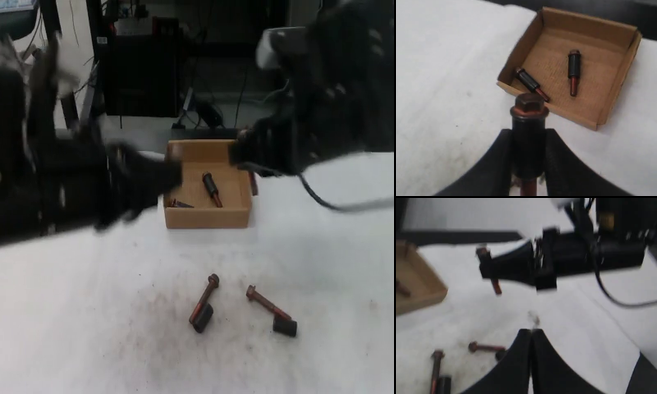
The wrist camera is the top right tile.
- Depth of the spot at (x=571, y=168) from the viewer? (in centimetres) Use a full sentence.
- The distance from the camera to the spot at (x=571, y=168) is 8.0 centimetres.
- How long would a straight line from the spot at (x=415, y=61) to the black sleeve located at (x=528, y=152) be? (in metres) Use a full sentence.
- Measured point to point, the spot at (x=415, y=61) and the black sleeve located at (x=528, y=152) are 0.357 metres apart.
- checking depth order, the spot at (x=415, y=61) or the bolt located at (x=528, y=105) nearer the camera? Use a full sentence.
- Depth-wise, of the spot at (x=415, y=61) and the bolt located at (x=528, y=105), the nearer is the bolt located at (x=528, y=105).
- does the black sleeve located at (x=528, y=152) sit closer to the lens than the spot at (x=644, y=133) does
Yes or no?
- yes
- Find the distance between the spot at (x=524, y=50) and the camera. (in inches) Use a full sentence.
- The depth of the spot at (x=524, y=50) is 13.4 inches.
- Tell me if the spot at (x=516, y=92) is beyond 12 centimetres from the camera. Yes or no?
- yes
